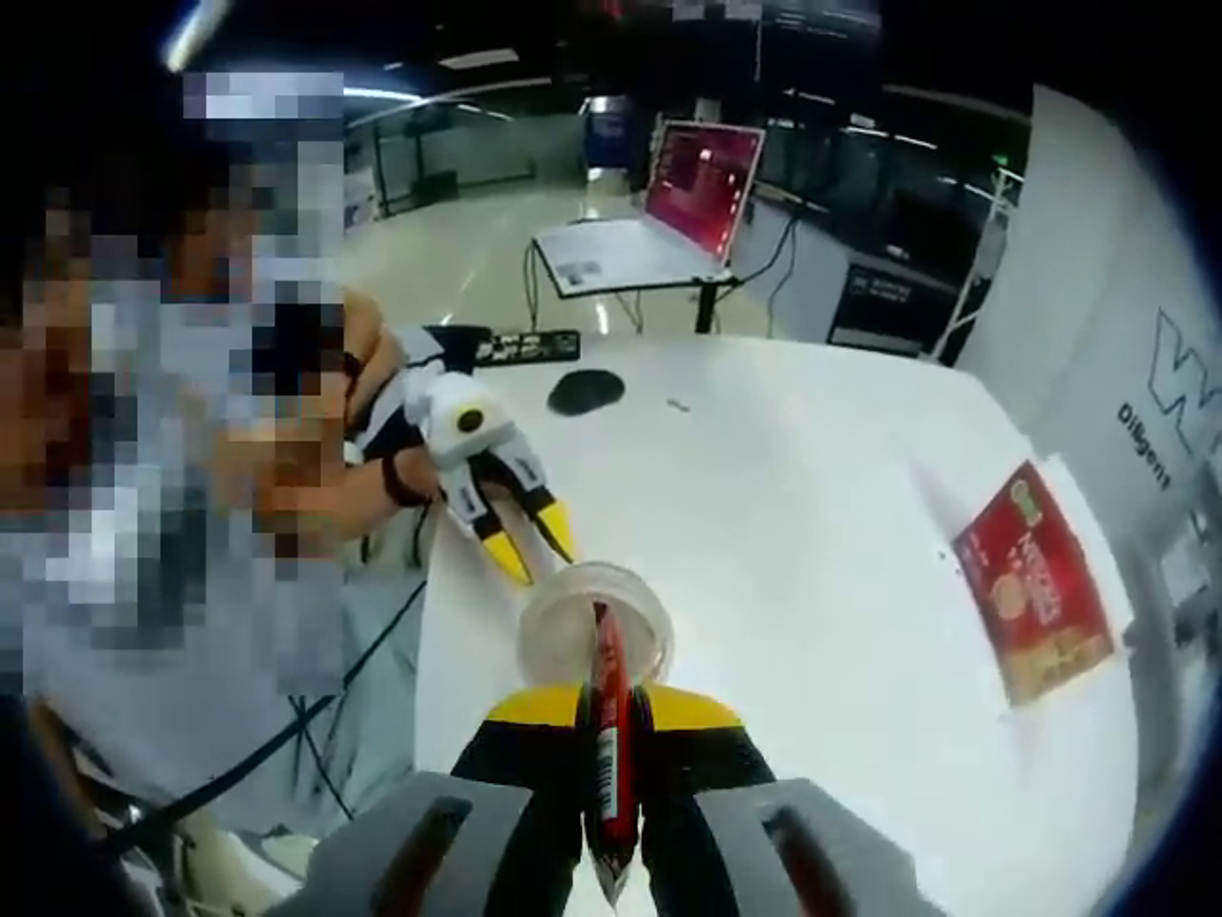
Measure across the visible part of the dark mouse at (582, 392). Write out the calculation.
Physical size ≈ 9.4 cm
Opposite edges: (550, 392), (623, 392)
Apparent size = 623 - 550 = 73 px
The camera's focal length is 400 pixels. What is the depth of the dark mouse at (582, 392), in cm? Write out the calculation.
Depth = focal length · physical size / apparent size = 400 · 9.4 / 73 = 51.5 cm
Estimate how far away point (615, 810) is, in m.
0.065
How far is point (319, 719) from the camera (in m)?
0.295
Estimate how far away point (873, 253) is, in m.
1.452
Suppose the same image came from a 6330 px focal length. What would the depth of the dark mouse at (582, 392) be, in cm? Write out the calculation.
Depth = focal length · physical size / apparent size = 6330 · 9.4 / 73 = 815.1 cm
